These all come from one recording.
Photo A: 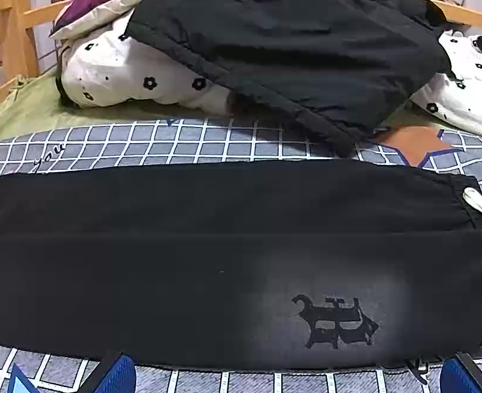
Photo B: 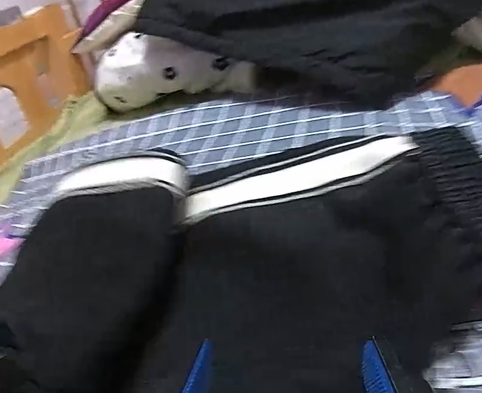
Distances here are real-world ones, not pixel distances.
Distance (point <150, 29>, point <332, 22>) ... 30.0 centimetres.
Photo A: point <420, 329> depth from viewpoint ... 27.2 centimetres.
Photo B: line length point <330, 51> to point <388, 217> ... 28.6 centimetres.
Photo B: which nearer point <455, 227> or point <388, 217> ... Point <455, 227>.
